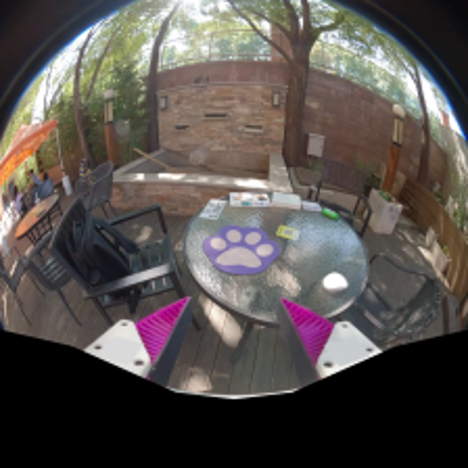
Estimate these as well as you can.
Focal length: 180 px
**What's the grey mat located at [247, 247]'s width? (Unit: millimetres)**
around 262mm

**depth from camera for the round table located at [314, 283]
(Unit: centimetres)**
around 53.4cm

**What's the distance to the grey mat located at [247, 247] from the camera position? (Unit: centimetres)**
around 65.8cm

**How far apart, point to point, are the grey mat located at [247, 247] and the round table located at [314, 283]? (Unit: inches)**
around 10.5in

